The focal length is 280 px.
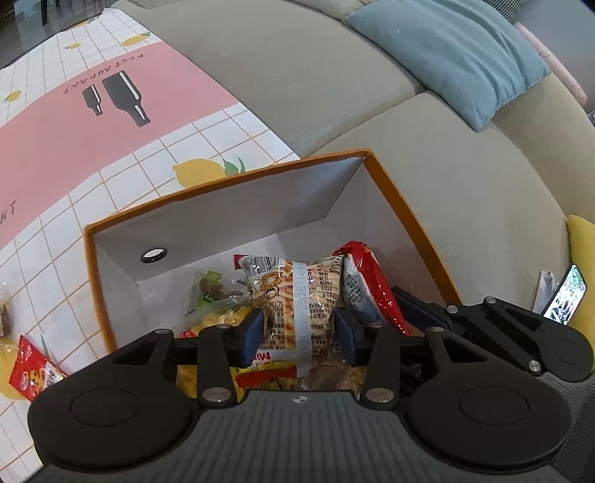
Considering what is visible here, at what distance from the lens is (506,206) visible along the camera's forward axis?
0.408m

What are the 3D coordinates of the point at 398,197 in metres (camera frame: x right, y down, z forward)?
(0.075, -0.038, 0.197)

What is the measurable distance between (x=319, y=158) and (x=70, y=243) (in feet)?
0.879

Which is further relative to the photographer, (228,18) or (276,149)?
(228,18)

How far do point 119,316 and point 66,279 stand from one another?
0.145 metres

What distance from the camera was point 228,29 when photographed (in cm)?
44.6

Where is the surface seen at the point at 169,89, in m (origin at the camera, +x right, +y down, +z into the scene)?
(-0.196, -0.241, 0.338)

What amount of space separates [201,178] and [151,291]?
0.445ft

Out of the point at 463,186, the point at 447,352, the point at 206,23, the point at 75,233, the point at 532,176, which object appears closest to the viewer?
the point at 447,352

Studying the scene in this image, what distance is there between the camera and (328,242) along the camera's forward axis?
0.292 m

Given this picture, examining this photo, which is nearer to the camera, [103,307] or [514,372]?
[514,372]

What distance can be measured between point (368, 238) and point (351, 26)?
0.644m

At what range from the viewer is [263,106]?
1.190ft

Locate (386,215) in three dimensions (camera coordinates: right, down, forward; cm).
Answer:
(7.0, -2.7, 21.5)

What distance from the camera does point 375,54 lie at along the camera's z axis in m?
0.508

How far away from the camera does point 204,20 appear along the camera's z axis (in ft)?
1.480

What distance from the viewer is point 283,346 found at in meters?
0.126

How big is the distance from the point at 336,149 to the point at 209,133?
17.3 cm

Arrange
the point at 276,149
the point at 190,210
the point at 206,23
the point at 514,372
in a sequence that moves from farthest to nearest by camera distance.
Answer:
the point at 206,23 → the point at 276,149 → the point at 190,210 → the point at 514,372

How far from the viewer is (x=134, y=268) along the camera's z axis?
0.655ft

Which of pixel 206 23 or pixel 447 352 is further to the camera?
pixel 206 23

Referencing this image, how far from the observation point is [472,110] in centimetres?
45.3

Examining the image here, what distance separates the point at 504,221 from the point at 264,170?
0.440m
